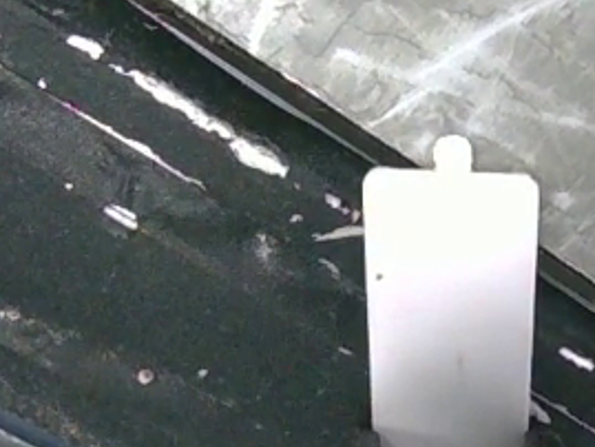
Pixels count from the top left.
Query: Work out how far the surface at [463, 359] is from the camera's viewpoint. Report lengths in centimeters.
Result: 13.9 cm.
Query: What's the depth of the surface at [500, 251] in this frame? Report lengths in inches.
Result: The surface at [500, 251] sits about 5.2 in away.
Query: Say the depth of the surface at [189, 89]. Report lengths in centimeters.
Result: The depth is 13.4 cm.
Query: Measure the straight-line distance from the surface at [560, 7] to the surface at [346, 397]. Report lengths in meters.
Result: Straight line: 0.066 m.
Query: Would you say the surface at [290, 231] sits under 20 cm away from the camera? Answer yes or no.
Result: yes
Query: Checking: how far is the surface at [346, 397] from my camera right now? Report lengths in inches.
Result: Looks like 5.8 in.
